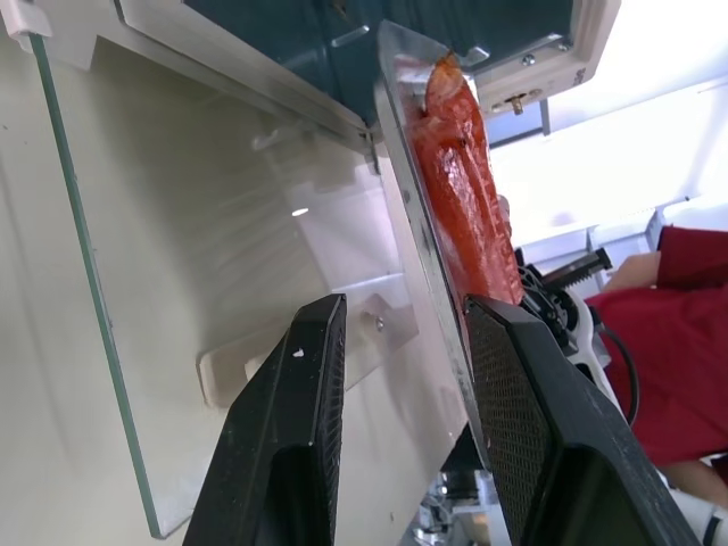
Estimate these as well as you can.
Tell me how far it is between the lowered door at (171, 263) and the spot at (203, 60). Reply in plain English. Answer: The distance separating the lowered door at (171, 263) and the spot at (203, 60) is roughly 3.3 inches.
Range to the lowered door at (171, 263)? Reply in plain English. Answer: The depth of the lowered door at (171, 263) is 6.5 inches.
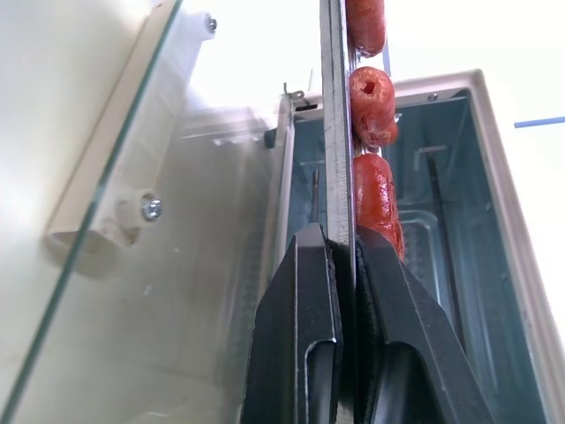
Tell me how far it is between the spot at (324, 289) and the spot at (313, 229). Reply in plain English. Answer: The distance separating the spot at (324, 289) and the spot at (313, 229) is roughly 0.9 inches.
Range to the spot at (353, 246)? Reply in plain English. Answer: The depth of the spot at (353, 246) is 3.0 inches.
